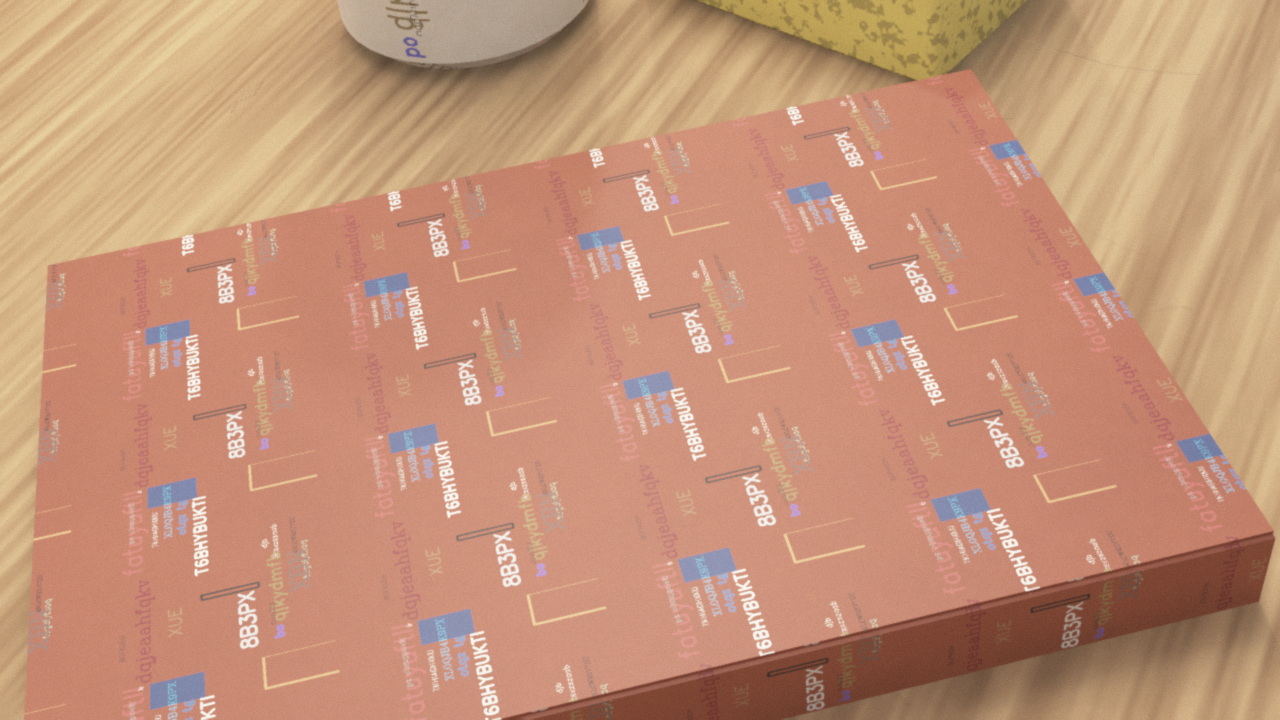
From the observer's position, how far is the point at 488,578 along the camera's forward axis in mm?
332

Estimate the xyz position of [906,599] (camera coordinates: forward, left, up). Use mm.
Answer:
(318, -50, -45)

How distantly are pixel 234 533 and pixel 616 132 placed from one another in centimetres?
17.3

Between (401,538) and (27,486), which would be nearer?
(401,538)

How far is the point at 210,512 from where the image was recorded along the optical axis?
1.153 feet

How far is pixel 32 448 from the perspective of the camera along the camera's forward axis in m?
0.400

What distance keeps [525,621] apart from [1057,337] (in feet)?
0.431

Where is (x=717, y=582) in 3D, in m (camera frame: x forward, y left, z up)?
(0.326, -0.015, -0.043)

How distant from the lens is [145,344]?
0.391 m

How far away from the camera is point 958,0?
456 millimetres

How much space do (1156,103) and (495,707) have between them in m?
0.256

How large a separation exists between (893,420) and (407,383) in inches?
4.20

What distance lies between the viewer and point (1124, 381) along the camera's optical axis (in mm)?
353

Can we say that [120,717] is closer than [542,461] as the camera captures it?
Yes

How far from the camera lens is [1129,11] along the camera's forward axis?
0.485 m

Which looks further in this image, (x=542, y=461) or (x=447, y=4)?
(x=447, y=4)

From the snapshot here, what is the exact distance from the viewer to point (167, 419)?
0.372 metres

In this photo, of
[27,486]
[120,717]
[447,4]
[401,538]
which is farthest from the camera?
[447,4]

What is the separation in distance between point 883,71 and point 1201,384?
0.142 m

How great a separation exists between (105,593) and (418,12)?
20.6cm

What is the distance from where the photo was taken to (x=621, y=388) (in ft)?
1.200

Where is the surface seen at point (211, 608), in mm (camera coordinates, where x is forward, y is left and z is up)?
(333, 84, -49)

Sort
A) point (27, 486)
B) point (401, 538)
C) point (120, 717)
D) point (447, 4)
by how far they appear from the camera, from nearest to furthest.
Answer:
point (120, 717) → point (401, 538) → point (27, 486) → point (447, 4)
